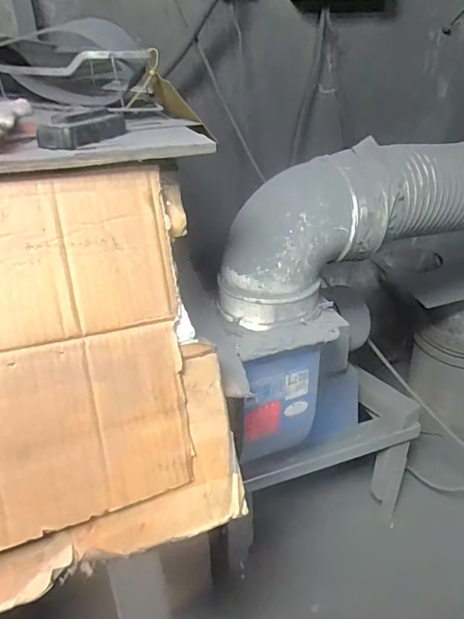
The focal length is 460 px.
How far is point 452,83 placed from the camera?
1430 millimetres

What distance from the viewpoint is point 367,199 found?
661mm

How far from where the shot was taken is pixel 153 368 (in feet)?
1.522

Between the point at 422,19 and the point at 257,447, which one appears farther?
the point at 422,19

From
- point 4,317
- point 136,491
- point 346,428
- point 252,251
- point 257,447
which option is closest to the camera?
point 4,317

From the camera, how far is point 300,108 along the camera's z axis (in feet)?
4.253

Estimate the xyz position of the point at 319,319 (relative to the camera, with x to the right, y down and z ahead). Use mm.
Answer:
(140, 16, 732)

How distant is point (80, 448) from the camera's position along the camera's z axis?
0.432 metres

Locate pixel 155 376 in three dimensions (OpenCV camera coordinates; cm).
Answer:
(-7.8, 6.8, 46.4)

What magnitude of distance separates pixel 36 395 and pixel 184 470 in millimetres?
168

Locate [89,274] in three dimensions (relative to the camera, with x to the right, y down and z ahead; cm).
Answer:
(-13.9, -3.5, 44.6)

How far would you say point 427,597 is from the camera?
106.7 centimetres

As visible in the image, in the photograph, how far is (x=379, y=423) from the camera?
107.0 centimetres

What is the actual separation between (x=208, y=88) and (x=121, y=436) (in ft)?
3.367

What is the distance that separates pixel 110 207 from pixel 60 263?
0.244 feet

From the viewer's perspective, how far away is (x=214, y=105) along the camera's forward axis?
3.996ft

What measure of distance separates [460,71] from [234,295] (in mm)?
1241

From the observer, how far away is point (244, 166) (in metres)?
1.333

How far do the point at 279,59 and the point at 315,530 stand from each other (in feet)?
4.075

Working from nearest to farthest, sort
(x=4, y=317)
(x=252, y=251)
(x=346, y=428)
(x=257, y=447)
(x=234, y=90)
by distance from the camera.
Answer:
(x=4, y=317), (x=252, y=251), (x=257, y=447), (x=346, y=428), (x=234, y=90)

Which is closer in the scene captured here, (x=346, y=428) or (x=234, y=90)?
(x=346, y=428)

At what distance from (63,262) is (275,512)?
1.005m

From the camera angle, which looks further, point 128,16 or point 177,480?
point 128,16
